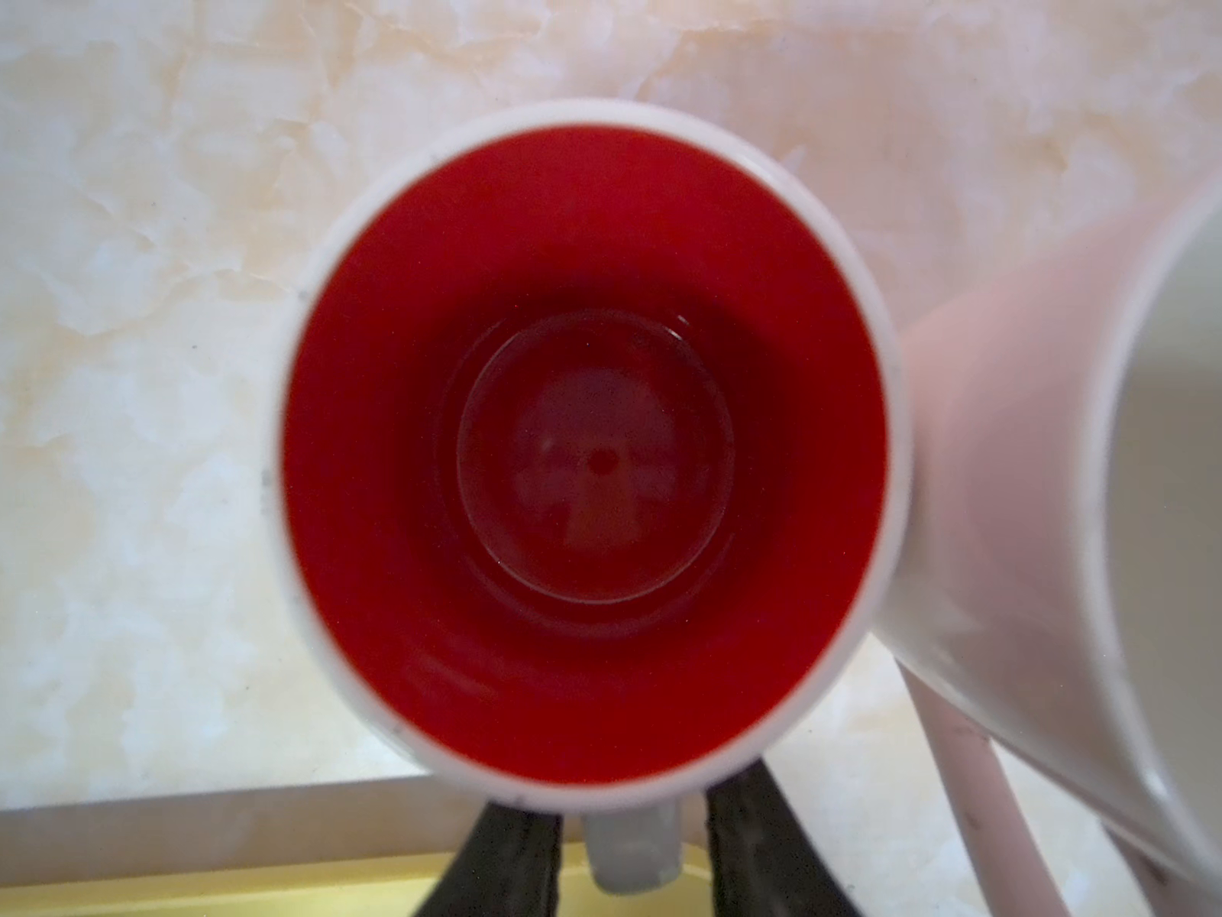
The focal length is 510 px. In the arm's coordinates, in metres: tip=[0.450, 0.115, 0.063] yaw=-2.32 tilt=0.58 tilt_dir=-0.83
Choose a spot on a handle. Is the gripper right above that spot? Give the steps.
Handle: pixel (617, 848)
Going straight down, the gripper lands at: (626, 657)
Error right in the image ≈ -0.004 m
Error up in the image ≈ -0.008 m
Image right, in the arm's axes = (cos(yaw), sin(yaw)) = (cos(-2.32), sin(-2.32)) = (-0.681, -0.732)
Image up, in the arm's axes = (-sin(yaw), cos(yaw)) = (0.732, -0.681)
Move = error right × image right + error up × image up = -0.004 × (-0.681, -0.732) + (-0.008) × (0.732, -0.681) = (-0.003, 0.008) m
Goal = tip + move = (0.450, 0.115) + (-0.003, 0.008) = (0.447, 0.123) m
Length of the move = √((-0.003)² + 0.008²) = 0.009 m
Lined up (within 0.02 m)? 0.009 < 0.02, so yes
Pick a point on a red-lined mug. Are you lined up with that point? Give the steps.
Red-lined mug: pixel (586, 479)
Going straight down, the gripper lands at: (626, 657)
Error right in the image ≈ -0.011 m
Error up in the image ≈ 0.044 m
Image right, in the arm's axes = (cos(yaw), sin(yaw)) = (cos(-2.32), sin(-2.32)) = (-0.681, -0.732)
Image up, in the arm's axes = (-sin(yaw), cos(yaw)) = (0.732, -0.681)
Move = error right × image right + error up × image up = -0.011 × (-0.681, -0.732) + 0.044 × (0.732, -0.681) = (0.040, -0.022) m
Goal = tip + move = (0.450, 0.115) + (0.040, -0.022) = (0.490, 0.093) m
Length of the move = √(0.040² + (-0.022)²) = 0.046 m
Lined up (within 0.02 m)? 0.046 ≥ 0.02, so no
